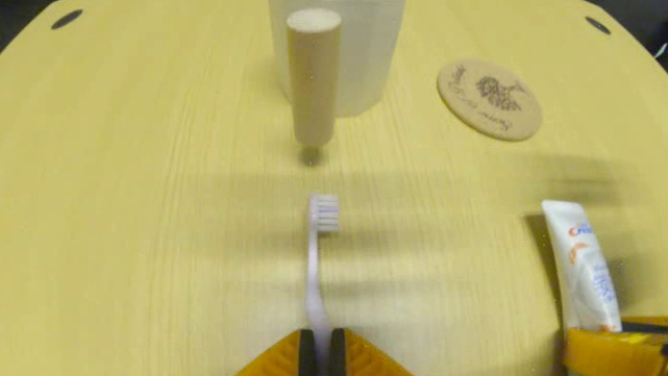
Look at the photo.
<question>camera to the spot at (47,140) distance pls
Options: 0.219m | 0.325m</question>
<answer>0.219m</answer>
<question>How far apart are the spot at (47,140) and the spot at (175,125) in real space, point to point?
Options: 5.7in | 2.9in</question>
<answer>5.7in</answer>
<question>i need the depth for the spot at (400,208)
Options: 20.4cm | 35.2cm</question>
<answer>20.4cm</answer>
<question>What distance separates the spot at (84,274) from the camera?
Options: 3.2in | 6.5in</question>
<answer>6.5in</answer>
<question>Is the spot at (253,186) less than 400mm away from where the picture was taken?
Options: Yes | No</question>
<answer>Yes</answer>
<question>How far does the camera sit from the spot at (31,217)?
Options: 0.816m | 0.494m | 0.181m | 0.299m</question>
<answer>0.181m</answer>
